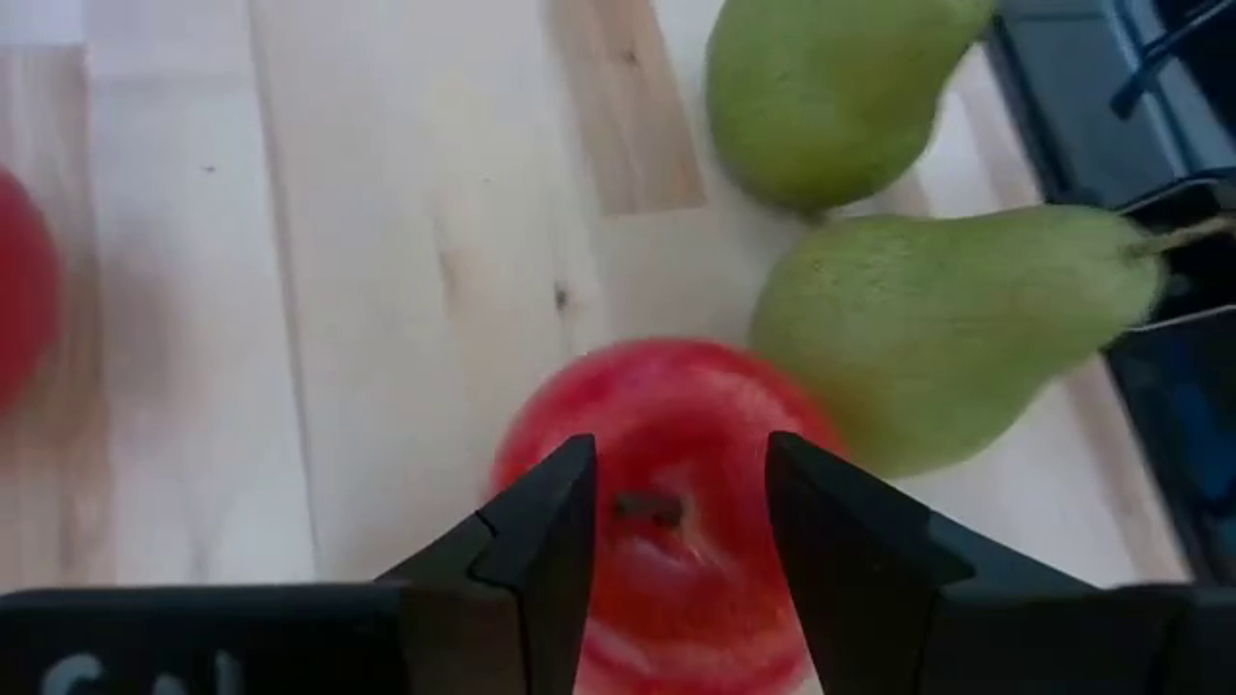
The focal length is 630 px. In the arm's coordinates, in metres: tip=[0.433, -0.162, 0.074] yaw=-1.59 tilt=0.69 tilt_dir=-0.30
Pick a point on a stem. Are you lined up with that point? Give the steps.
Stem: at (638, 504)
Going straight down, the gripper lands at: (666, 469)
Error right in the picture ≈ -0.005 m
Error up in the picture ≈ -0.007 m
Picture right, in the arm's axes = (cos(yaw), sin(yaw)) = (cos(-1.59), sin(-1.59)) = (-0.019, -1.000)
Picture up, in the arm's axes = (-sin(yaw), cos(yaw)) = (1.000, -0.019)
Move = error right × picture right + error up × picture up = -0.005 × (-0.019, -1.000) + (-0.007) × (1.000, -0.019) = (-0.007, 0.005) m
New position = tip + move = (0.433, -0.162) + (-0.007, 0.005) = (0.426, -0.157) m
Length of the move = √((-0.007)² + 0.005²) = 0.009 m
Lined up (within 0.02 m)? 0.009 < 0.02, so yes
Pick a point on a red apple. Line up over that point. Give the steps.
Red apple: at (680, 402)
Going straight down, the gripper lands at: (666, 469)
Error right in the picture ≈ 0.003 m
Error up in the picture ≈ 0.012 m
Picture right, in the arm's axes = (cos(yaw), sin(yaw)) = (cos(-1.59), sin(-1.59)) = (-0.019, -1.000)
Picture up, in the arm's axes = (-sin(yaw), cos(yaw)) = (1.000, -0.019)
Move = error right × picture right + error up × picture up = 0.003 × (-0.019, -1.000) + 0.012 × (1.000, -0.019) = (0.012, -0.003) m
New position = tip + move = (0.433, -0.162) + (0.012, -0.003) = (0.445, -0.165) m
Length of the move = √(0.012² + (-0.003)²) = 0.012 m
Lined up before the move (within 0.02 m)? 0.012 < 0.02, so yes
